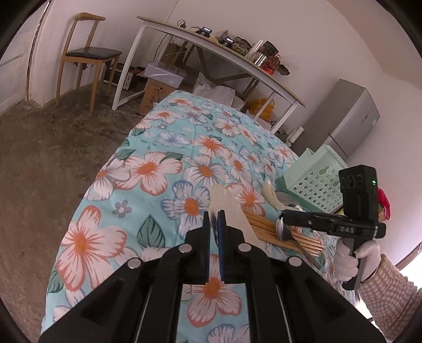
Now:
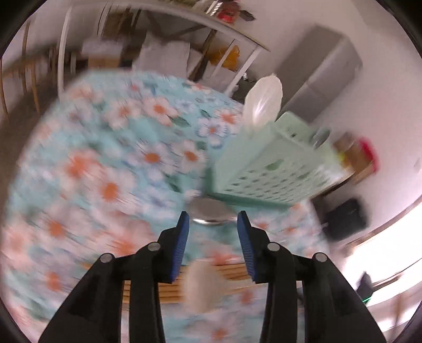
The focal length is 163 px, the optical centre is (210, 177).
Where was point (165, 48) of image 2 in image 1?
[213, 90]
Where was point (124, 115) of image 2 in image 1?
[229, 129]
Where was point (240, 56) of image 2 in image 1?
[274, 109]
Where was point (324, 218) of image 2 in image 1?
hidden
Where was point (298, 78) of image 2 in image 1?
[322, 132]
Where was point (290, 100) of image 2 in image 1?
hidden
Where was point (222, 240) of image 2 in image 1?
hidden
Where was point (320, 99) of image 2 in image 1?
[340, 153]
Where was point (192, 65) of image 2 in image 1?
hidden
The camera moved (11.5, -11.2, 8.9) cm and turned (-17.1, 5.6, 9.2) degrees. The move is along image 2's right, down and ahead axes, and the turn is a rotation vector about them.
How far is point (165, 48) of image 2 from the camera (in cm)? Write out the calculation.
In image 1: (213, 90)
Lens distortion: too large to triangulate
Depth ≈ 89.9 cm
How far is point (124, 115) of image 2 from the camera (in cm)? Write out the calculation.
In image 1: (229, 129)
Lens distortion: too large to triangulate
Depth ≈ 21.2 cm
